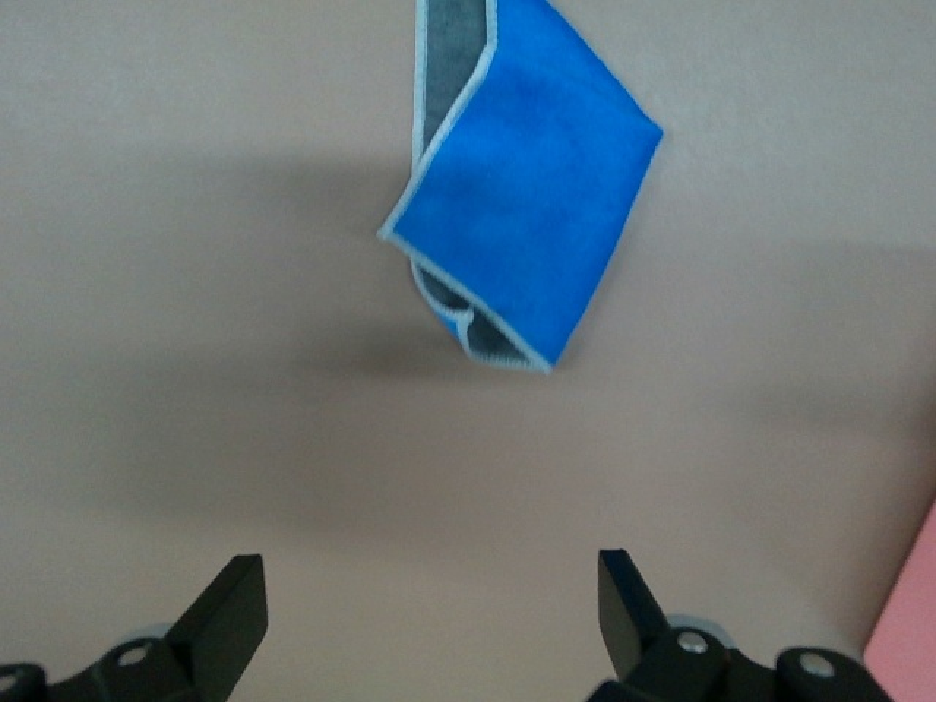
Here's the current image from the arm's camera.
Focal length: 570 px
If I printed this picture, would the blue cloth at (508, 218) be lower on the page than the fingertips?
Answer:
No
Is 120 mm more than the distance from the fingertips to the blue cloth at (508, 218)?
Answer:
No
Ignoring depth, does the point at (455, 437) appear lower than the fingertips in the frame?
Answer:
No
